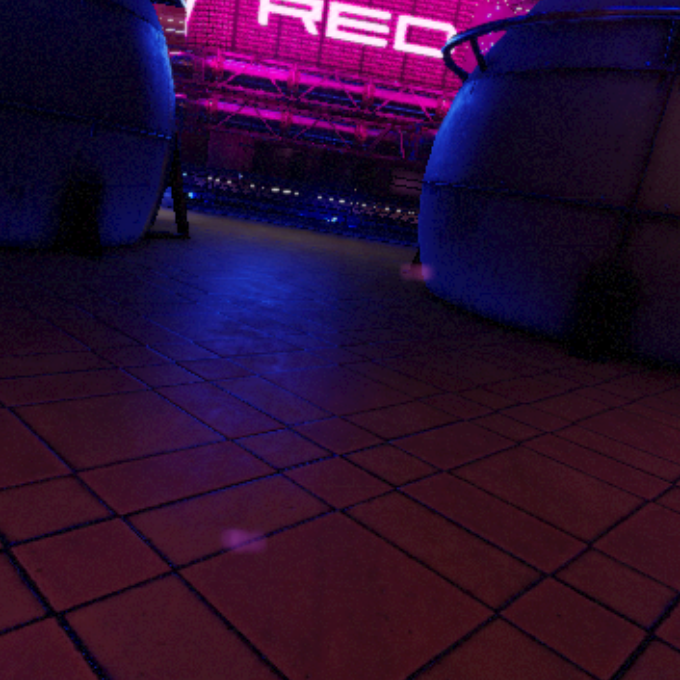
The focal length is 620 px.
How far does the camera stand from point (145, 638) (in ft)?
6.27

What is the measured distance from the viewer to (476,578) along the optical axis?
253 cm

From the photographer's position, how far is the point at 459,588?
8.00 feet

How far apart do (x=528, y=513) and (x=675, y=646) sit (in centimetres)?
98

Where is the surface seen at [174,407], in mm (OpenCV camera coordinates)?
(-1029, 434, 3817)

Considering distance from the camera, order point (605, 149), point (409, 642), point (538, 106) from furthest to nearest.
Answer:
point (538, 106), point (605, 149), point (409, 642)

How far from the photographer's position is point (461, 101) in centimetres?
958

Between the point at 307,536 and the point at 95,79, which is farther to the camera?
the point at 95,79

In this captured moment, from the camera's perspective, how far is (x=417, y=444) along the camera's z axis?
3.87 metres

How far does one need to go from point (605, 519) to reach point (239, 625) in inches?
85.2

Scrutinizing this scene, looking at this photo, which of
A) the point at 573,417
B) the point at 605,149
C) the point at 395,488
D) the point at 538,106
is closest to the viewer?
the point at 395,488

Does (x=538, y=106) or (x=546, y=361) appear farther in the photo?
(x=538, y=106)

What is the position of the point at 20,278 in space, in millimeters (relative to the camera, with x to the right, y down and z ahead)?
(-3346, -617, 6545)

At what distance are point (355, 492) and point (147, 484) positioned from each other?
3.35 feet

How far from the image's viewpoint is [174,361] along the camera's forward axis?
4.70m

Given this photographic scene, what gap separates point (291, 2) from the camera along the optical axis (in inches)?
1661

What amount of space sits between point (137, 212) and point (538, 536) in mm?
8479

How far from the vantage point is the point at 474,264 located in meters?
8.75

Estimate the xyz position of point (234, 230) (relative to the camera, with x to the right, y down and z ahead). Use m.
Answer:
(-2.56, -2.59, 15.20)

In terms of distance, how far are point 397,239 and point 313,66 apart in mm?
25429

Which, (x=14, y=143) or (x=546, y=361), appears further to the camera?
(x=14, y=143)

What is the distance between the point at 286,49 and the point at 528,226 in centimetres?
3962

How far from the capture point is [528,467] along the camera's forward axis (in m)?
3.79
